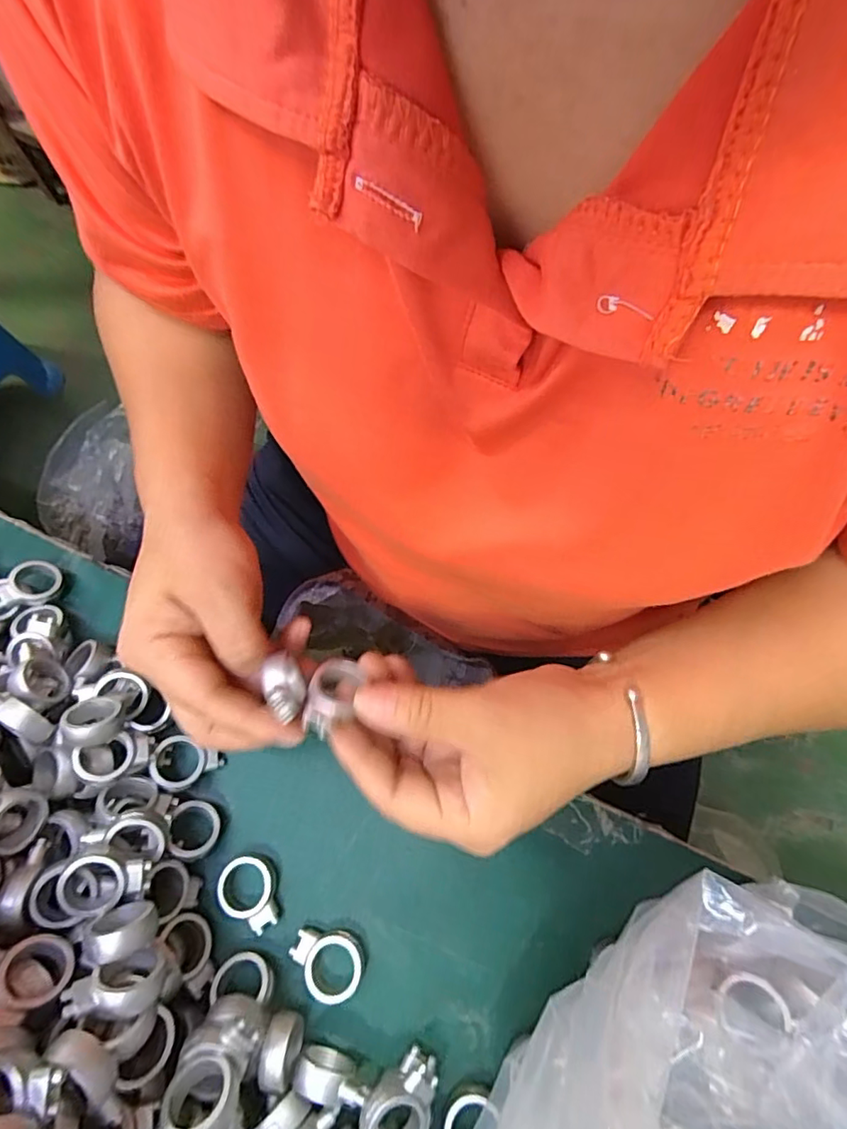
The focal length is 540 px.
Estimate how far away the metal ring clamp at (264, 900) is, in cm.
25.7
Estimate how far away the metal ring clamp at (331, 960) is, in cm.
24.7
